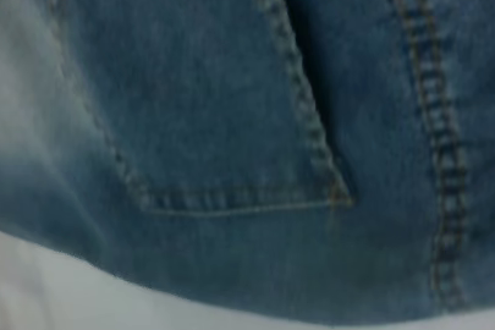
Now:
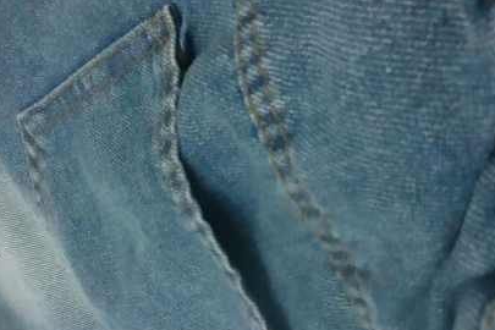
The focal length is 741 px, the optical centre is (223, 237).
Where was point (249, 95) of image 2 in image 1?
out of view
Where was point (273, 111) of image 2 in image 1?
out of view
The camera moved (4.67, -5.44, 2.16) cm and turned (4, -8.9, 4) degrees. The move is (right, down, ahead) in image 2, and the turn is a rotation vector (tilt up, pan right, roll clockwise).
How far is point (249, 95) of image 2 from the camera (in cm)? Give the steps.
In image 1: out of view, so can't triangulate
Depth by eye ≈ 14.7 cm
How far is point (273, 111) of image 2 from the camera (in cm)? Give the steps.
In image 1: out of view, so can't triangulate
Depth by eye ≈ 14.4 cm
